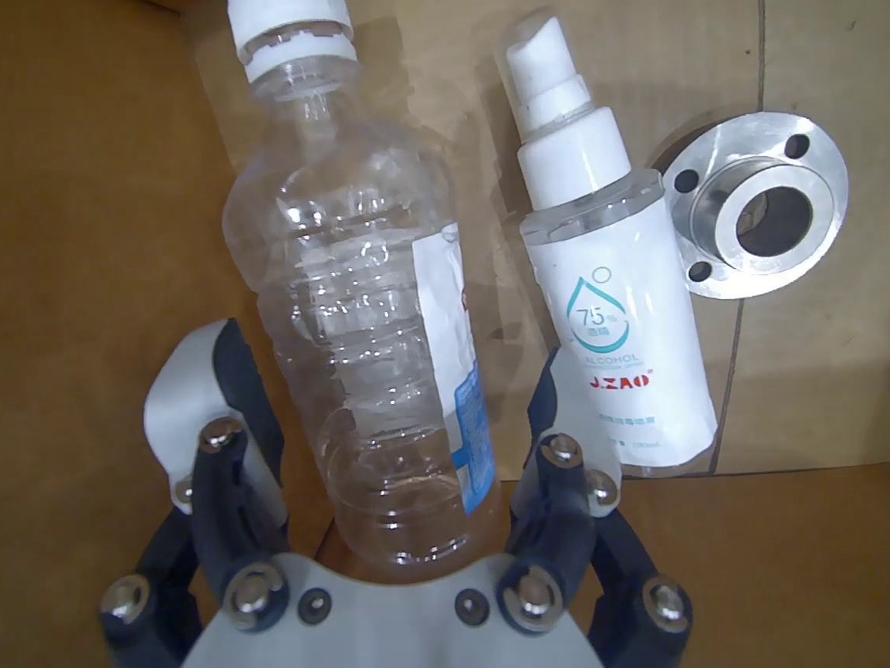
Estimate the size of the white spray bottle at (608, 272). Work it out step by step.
Real span ≈ 14.7 cm
Edge pixels: (540, 10), (659, 466)
Span in pixels = √((659 - 540)² + (466 - 10)²) = 471 px
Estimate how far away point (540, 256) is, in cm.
11.0
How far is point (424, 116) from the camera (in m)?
0.124
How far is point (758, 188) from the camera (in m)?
0.091
